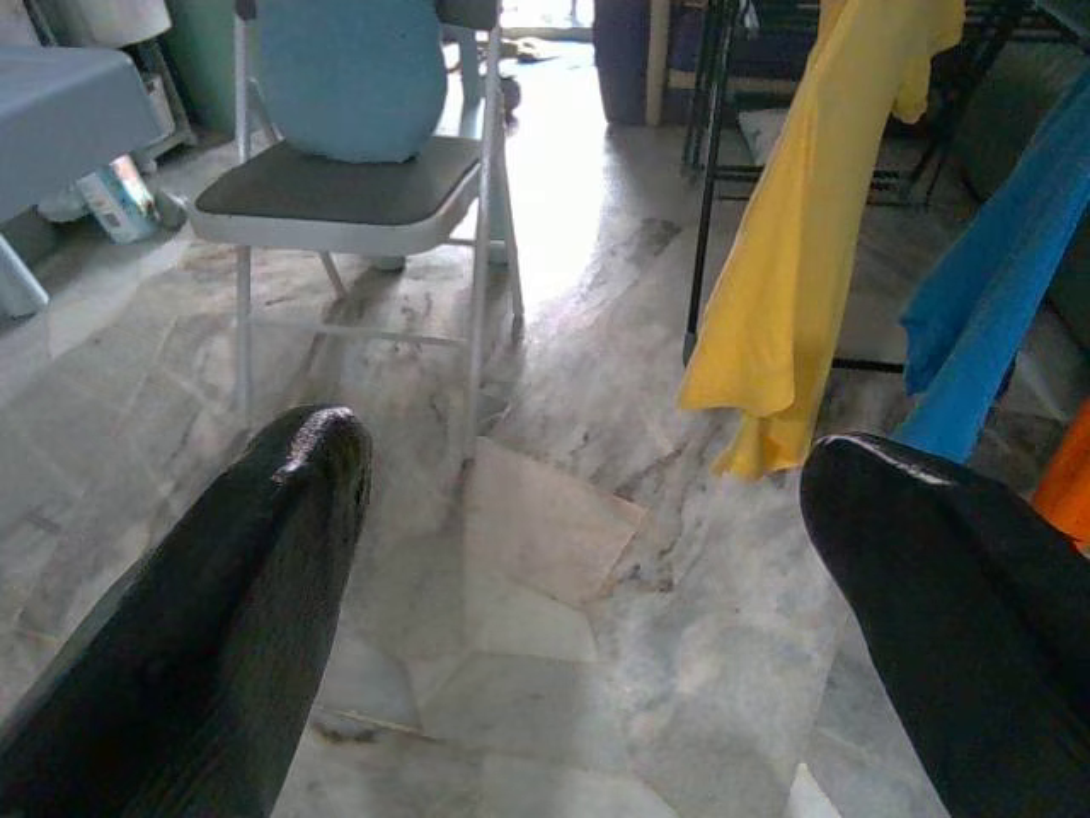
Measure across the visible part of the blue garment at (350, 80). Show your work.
True size ≈ 27.0 cm
Edge pixels: (261, 80), (445, 80)
Apparent size = 445 - 261 = 184 px
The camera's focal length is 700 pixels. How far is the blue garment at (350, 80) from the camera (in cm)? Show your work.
Distance from the camera = focal length · true size / apparent size = 700 · 27.0 / 184 = 102.7 cm
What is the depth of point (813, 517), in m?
0.101
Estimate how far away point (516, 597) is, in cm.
94.5
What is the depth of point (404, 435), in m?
1.161
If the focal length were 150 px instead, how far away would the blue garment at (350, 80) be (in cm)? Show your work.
Distance from the camera = focal length · true size / apparent size = 150 · 27.0 / 184 = 22.0 cm
